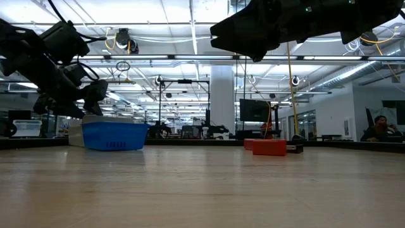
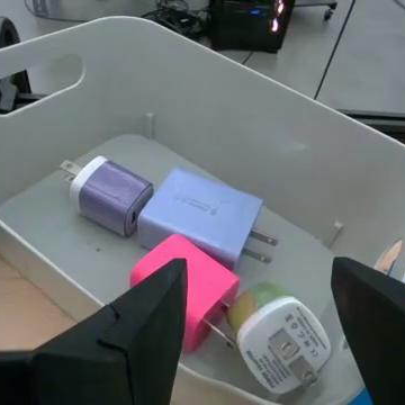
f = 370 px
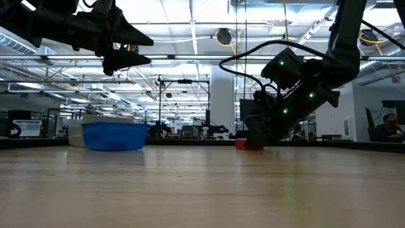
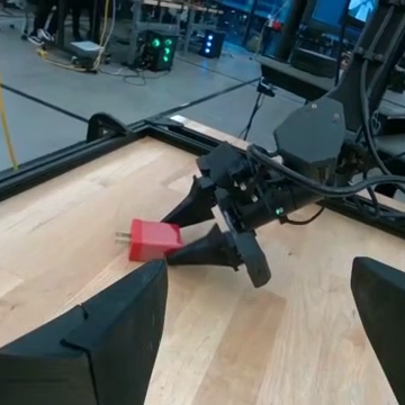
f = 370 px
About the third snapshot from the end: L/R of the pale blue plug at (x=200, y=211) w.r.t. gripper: left
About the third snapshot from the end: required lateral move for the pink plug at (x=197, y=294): left
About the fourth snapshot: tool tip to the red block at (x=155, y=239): 12.1 in
